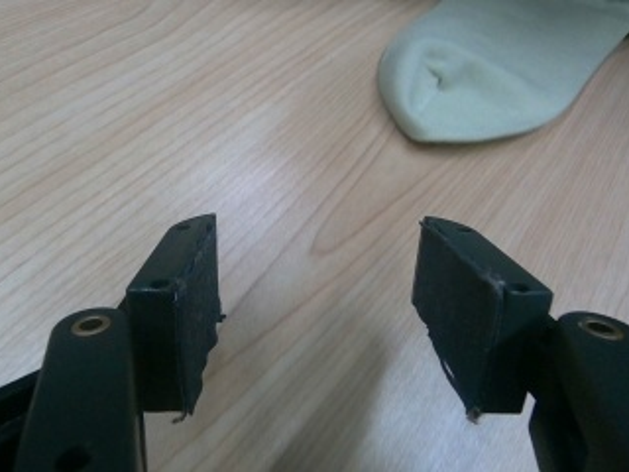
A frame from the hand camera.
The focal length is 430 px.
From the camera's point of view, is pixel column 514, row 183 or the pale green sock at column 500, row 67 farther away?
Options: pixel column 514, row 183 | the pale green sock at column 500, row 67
the pale green sock at column 500, row 67
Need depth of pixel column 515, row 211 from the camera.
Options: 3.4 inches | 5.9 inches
5.9 inches
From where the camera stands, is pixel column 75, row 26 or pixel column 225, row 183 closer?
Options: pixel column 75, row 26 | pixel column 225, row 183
pixel column 225, row 183
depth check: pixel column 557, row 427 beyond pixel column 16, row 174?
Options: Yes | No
No
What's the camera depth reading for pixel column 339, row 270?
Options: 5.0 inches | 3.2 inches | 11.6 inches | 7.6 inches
5.0 inches
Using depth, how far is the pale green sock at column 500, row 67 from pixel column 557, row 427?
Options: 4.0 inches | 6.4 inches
6.4 inches
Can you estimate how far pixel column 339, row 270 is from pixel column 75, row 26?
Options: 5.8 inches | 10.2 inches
5.8 inches
